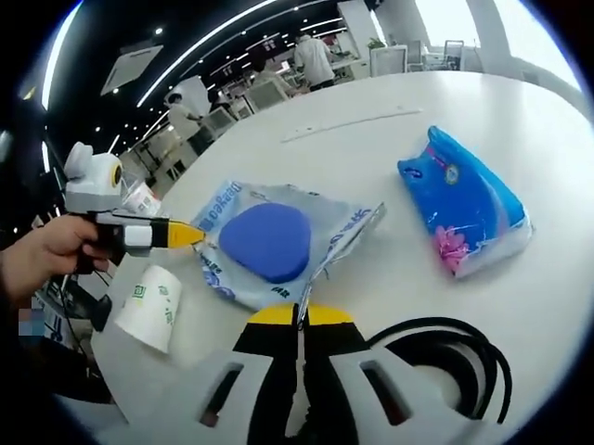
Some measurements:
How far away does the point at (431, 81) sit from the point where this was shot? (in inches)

Approximately 16.7 inches.

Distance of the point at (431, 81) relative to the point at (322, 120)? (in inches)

I'd say 18.2 inches.

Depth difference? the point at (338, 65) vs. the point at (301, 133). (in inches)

Roughly 67.7 inches.

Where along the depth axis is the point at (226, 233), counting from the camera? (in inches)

Close to 7.8 inches.

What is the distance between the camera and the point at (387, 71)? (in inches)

I'd estimate 39.8 inches.

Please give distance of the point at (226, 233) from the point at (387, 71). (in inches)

It's about 59.8 inches.

